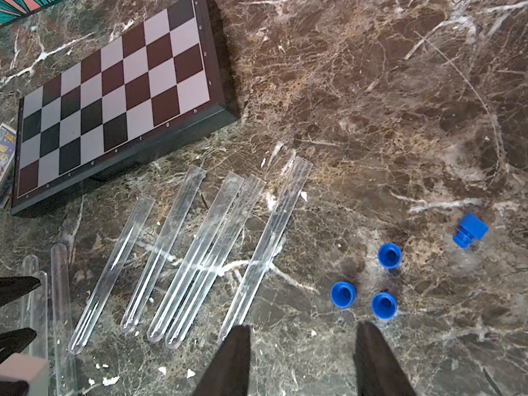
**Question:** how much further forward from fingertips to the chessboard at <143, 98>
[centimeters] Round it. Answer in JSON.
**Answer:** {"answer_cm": 26}

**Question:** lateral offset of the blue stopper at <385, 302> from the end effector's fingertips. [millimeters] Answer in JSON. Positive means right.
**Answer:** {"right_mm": 59}

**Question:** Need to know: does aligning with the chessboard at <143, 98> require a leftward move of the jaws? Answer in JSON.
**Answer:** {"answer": true}

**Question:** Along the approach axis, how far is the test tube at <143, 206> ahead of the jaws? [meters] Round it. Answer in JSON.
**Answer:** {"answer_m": 0.21}

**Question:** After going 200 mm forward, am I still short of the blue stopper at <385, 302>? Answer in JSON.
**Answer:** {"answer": false}

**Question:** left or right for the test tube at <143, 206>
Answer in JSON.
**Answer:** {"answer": "left"}

